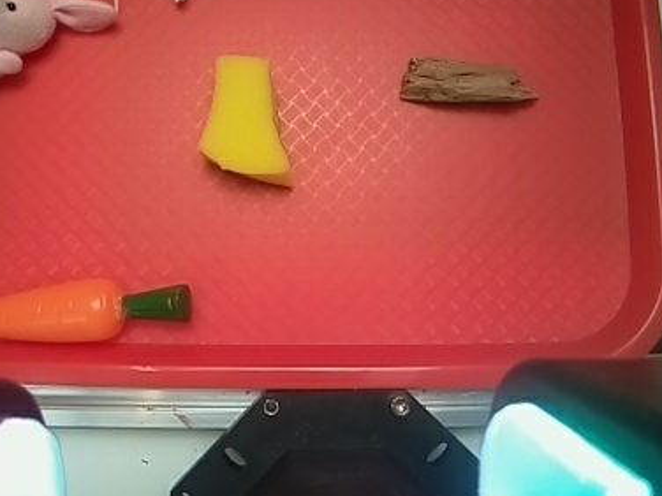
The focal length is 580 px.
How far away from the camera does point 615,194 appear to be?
0.313 m

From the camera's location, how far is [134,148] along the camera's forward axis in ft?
0.936

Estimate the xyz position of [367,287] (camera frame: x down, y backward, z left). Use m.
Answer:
(0.020, -0.296, -0.018)

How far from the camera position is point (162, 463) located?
28.6 cm

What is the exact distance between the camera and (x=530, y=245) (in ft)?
1.005

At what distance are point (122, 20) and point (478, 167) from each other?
20.0cm

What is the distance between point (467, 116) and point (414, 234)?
6.7 cm

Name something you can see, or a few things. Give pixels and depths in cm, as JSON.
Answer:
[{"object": "toy carrot", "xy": [62, 310], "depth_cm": 26.3}, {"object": "yellow sponge", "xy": [245, 120], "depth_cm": 26.3}, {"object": "red tray", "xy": [423, 287], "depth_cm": 30.0}]

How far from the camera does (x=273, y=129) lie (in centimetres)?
26.7

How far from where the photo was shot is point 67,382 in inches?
10.60

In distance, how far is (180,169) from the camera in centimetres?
28.7

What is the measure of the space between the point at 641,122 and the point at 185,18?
24.2 centimetres

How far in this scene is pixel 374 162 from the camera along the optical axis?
0.979ft

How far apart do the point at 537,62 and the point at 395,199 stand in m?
0.106

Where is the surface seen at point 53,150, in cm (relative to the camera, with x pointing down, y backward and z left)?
(-5.0, -28.1, 14.1)
